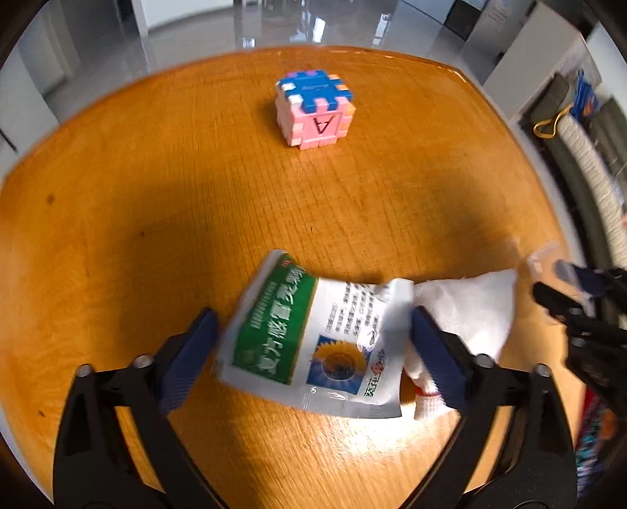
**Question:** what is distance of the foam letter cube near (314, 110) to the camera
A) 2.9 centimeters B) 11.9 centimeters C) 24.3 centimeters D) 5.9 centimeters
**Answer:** B

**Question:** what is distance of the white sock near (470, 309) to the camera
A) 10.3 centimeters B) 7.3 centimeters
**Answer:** A

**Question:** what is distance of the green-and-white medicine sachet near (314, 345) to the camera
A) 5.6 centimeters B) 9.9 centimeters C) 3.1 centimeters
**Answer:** B

